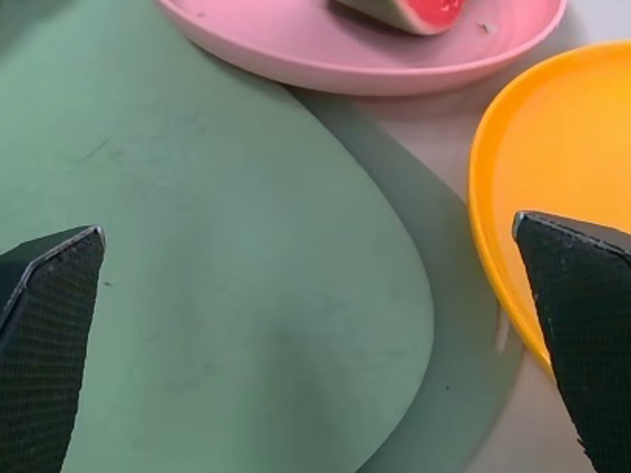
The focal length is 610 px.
I need the actual distance from the spot at pixel (152, 33) to the spot at pixel (594, 268), not the on-screen one.
1: 99.4 centimetres
2: 22.1 centimetres
3: 46.8 centimetres
4: 10.4 centimetres
2
Along the viewing direction, how far away is the spot at pixel (398, 404)?
1: 76.2 centimetres
2: 16.7 centimetres
3: 35.6 centimetres
4: 162.9 centimetres
2
Which one is more in the foreground, the spot at pixel (10, 469) or the spot at pixel (594, 268)?
1: the spot at pixel (10, 469)
2: the spot at pixel (594, 268)
1
